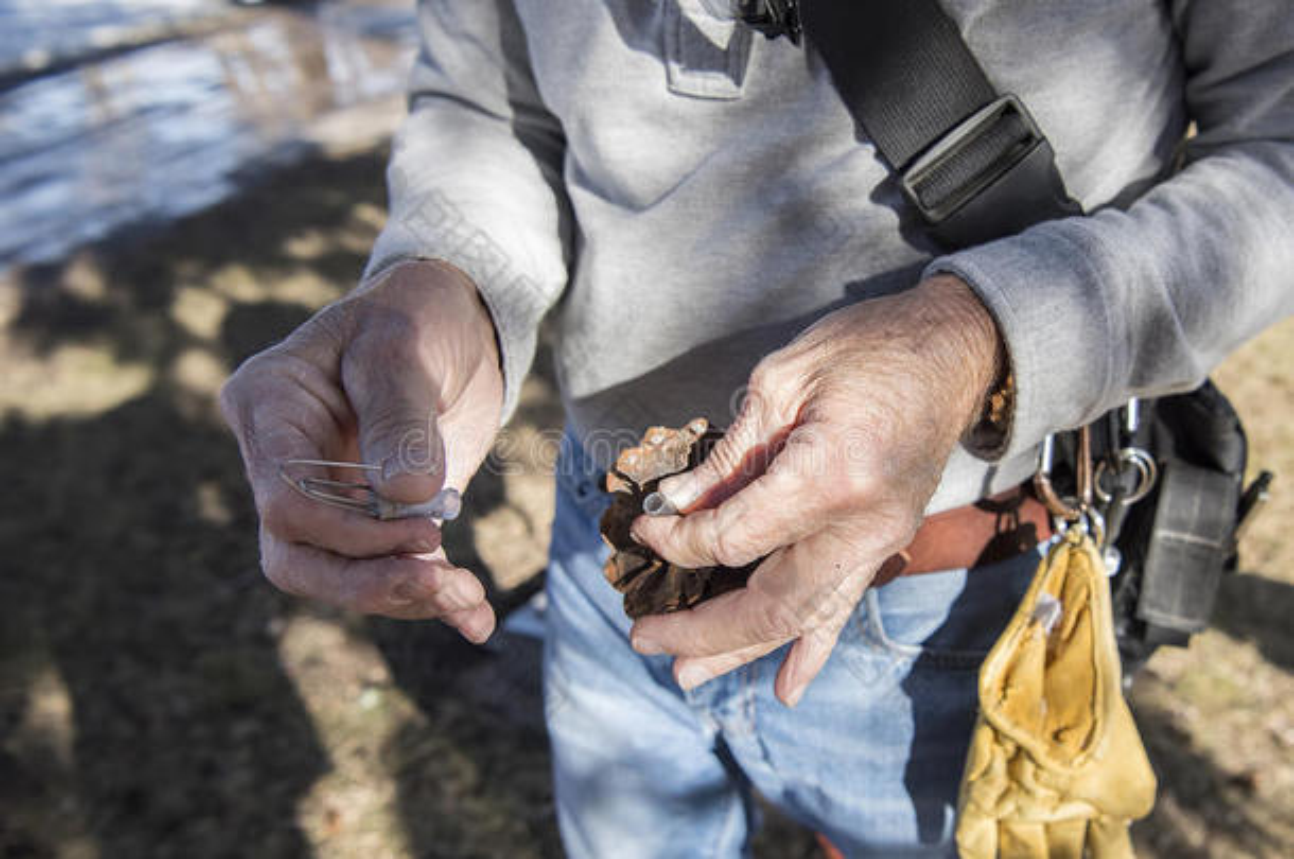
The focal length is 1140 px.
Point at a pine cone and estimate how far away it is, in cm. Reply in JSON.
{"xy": [626, 505], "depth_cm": 45.4}
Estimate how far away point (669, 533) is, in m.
0.40
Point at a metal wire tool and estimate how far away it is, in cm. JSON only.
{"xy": [365, 493], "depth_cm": 43.1}
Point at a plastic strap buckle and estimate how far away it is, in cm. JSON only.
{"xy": [987, 177], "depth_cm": 45.3}
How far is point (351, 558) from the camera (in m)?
0.42
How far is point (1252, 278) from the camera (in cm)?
43.5
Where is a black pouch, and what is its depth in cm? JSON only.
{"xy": [1180, 522], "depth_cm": 52.7}
